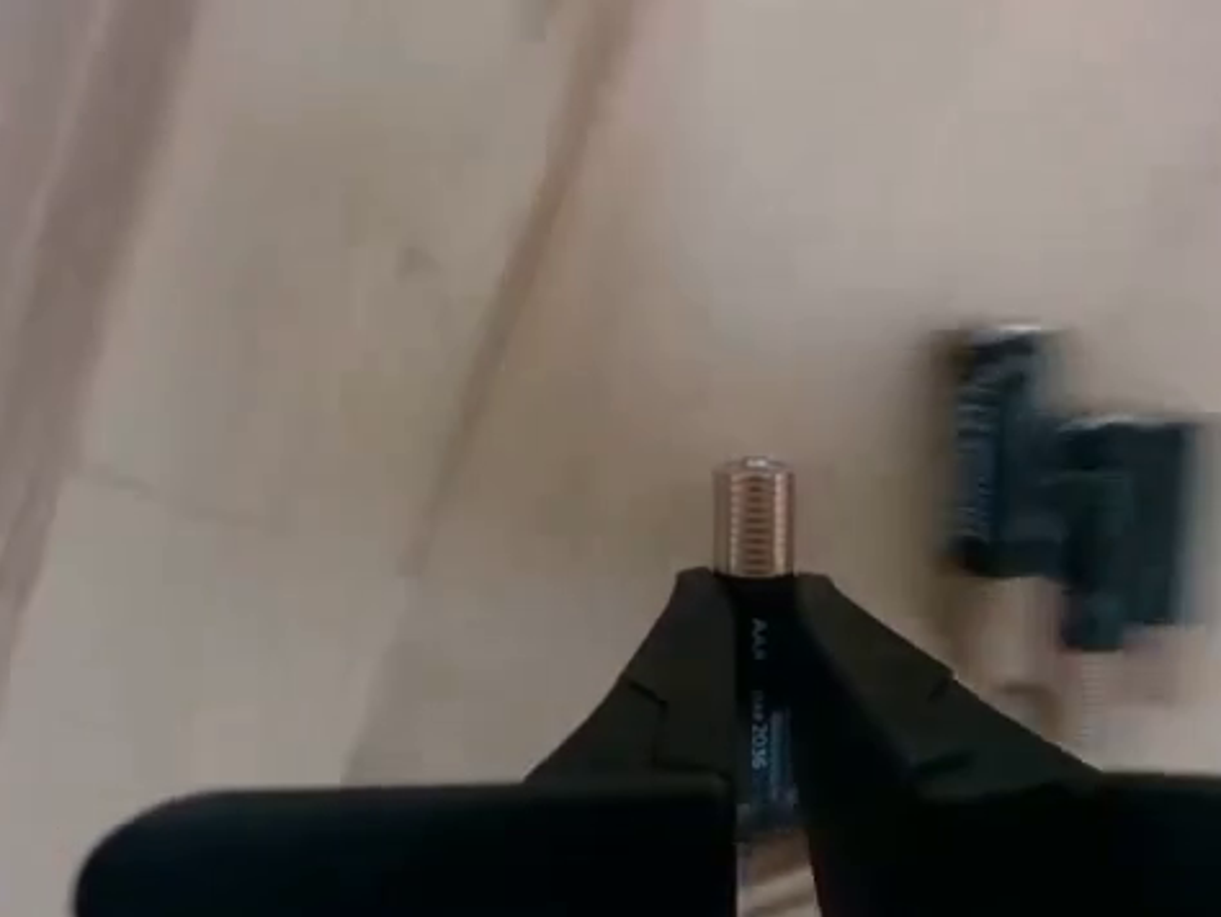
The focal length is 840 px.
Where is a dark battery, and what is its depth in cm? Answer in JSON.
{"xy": [1005, 526], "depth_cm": 11.0}
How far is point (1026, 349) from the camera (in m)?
0.111
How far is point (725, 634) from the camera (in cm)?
8.7
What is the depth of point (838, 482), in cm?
11.8
